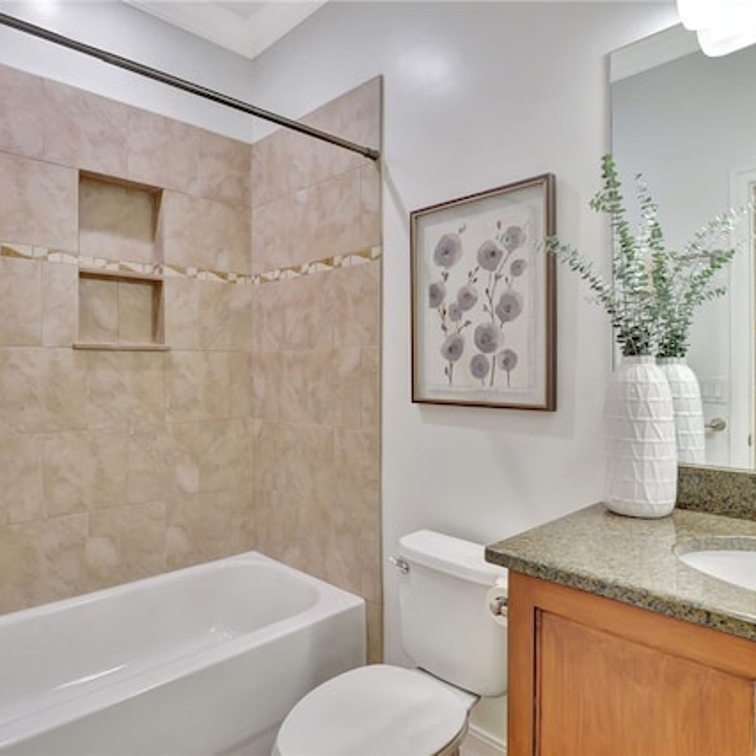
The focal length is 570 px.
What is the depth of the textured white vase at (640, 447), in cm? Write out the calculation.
Edge pixels: (643, 354), (643, 519)
Physical size ≈ 36.8 cm
Size in the image = 519 - 354 = 165 px
Depth = focal length · physical size / size in the image = 570 · 36.8 / 165 = 127.1 cm
